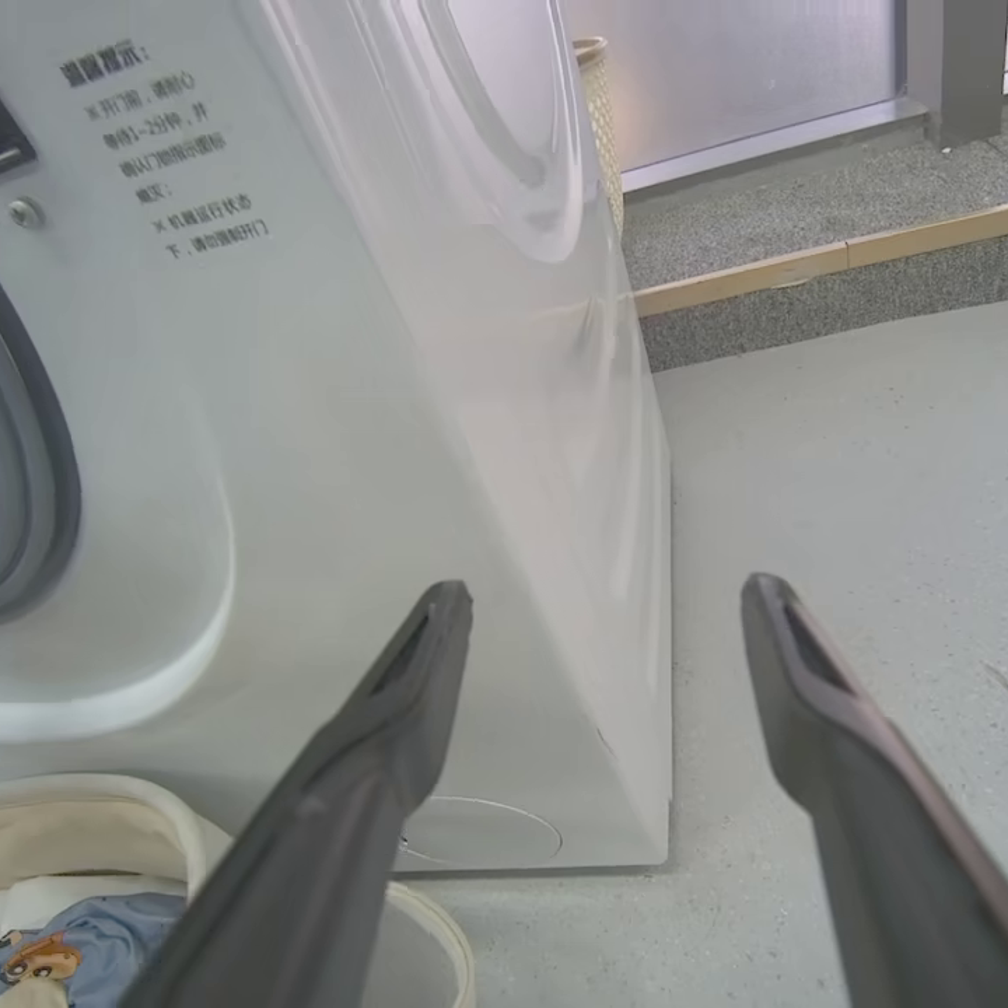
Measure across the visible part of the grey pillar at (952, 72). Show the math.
True span ≈ 14.3 cm
Edge pixels: (903, 72), (1004, 72)
Span in pixels = 1004 - 903 = 101 px
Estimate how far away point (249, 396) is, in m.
0.205
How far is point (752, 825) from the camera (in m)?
0.458
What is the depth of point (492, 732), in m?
0.327
